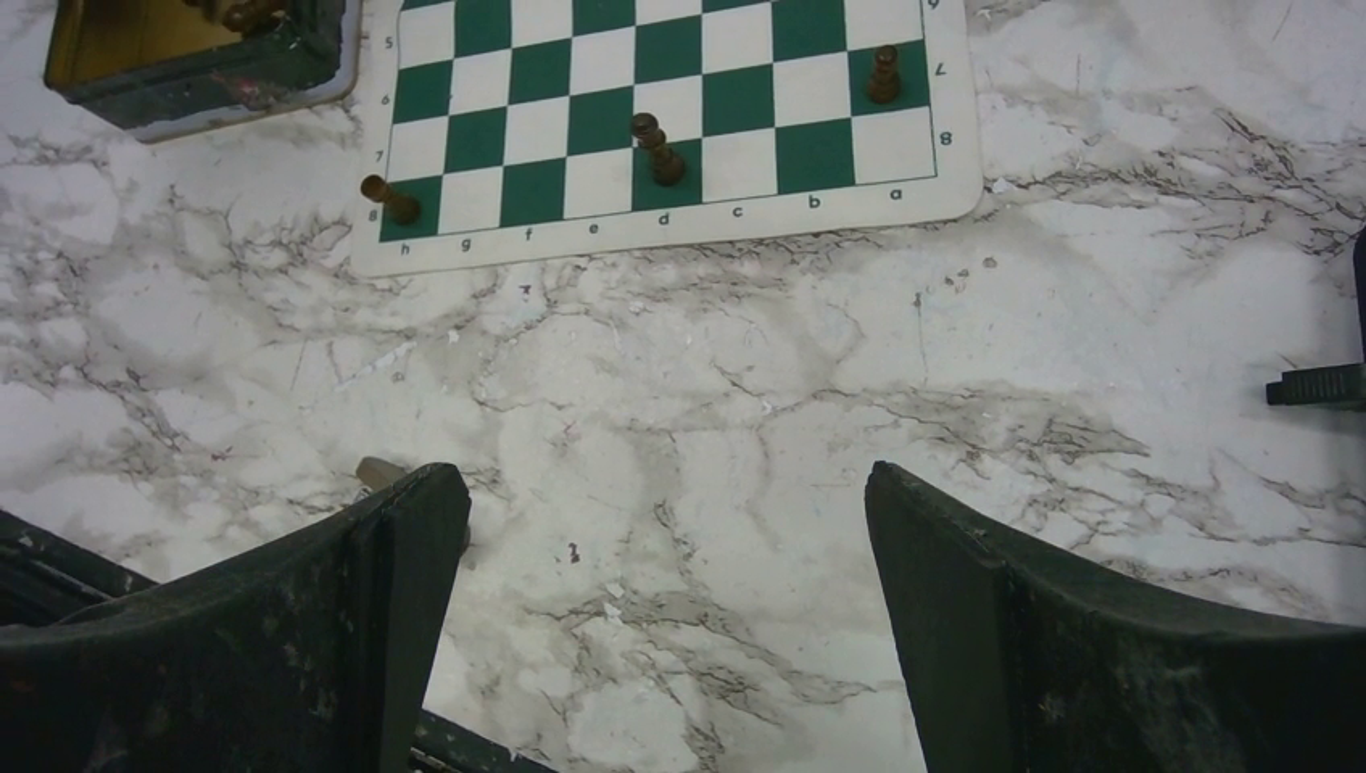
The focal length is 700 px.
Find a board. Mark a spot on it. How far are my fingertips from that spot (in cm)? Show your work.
Where the fingertips would meet: pixel (662, 479), depth: about 14.9 cm
Board: pixel (519, 79), depth: about 39.1 cm
Forward = object depth - fingertip depth = 39.1 - 14.9 = 24.2 cm
Right of the fingertips: about -8.9 cm
Down from the fingertips: about -19.3 cm
Total distance = sqrt(forward^2 + right^2 + down^2) = sqrt(24.2^2 + (-8.9)^2 + (-19.3)^2) = 32.2 cm
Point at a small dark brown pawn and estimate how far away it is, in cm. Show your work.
Position in the image: (885, 81)
Opposite edges: (882, 47), (882, 103)
Size in the image = 103 - 47 = 56 px
Physical size: about 2.6 cm
Depth = focal length * physical size / size in the image = 700 * 2.6 / 56 = 32.5 cm
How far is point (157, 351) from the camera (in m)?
0.416
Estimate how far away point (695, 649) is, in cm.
30.7
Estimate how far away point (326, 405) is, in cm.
37.9
